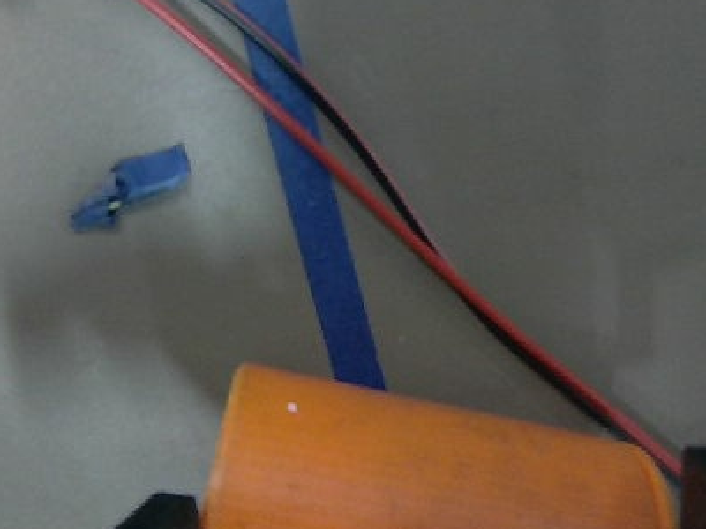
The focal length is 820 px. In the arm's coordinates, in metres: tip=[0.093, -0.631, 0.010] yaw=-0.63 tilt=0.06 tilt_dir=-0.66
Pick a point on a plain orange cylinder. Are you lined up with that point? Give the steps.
Plain orange cylinder: pixel (346, 491)
Spot straight below the gripper: (424, 470)
Gap right in the image ~ -0.016 m
Gap up in the image ~ 0.010 m (measured parallel to the ground, though from here the point appears below the landing spot)
Image right, in the arm's axes = (cos(yaw), sin(yaw)) = (cos(-0.63), sin(-0.63)) = (0.808, -0.589)
Image up, in the arm's axes = (-sin(yaw), cos(yaw)) = (0.589, 0.808)
Move = gap right * image right + gap up * image up = -0.016 * (0.808, -0.589) + 0.010 * (0.589, 0.808) = (-0.007, 0.018) m
New position = tip + move = (0.093, -0.631) + (-0.007, 0.018) = (0.086, -0.613) m
Length of the move = sqrt((-0.007)**2 + 0.018**2) = 0.019 m
Lined up (within 0.02 m)? 0.019 < 0.02, so yes
